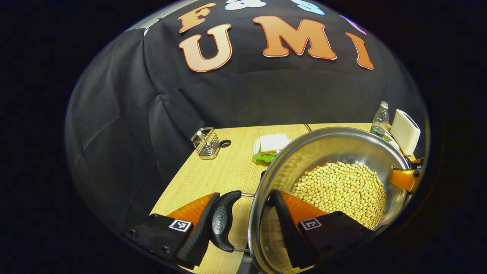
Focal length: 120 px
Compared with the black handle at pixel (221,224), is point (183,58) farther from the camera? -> Yes.
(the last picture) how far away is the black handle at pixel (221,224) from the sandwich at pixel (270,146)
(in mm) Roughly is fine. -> 326 mm.
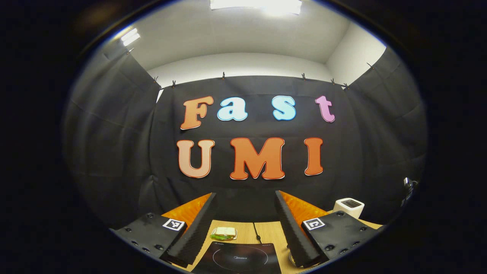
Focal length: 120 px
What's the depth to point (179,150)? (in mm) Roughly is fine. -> 765 mm.
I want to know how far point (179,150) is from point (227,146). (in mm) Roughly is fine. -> 352 mm.
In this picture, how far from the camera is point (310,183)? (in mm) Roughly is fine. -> 621 mm.
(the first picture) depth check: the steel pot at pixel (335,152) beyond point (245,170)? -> No.
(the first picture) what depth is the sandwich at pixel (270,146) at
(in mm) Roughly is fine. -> 382 mm.
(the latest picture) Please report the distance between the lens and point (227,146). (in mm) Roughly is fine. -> 745 mm.
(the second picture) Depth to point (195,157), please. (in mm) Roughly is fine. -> 743 mm.
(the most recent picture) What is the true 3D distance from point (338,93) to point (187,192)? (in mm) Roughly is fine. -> 1606 mm.
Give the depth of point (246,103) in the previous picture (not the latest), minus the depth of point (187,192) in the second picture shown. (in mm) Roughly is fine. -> -138 mm.
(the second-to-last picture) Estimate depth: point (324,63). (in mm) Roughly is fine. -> 321 mm.
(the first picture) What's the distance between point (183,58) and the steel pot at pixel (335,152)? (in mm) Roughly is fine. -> 724 mm.
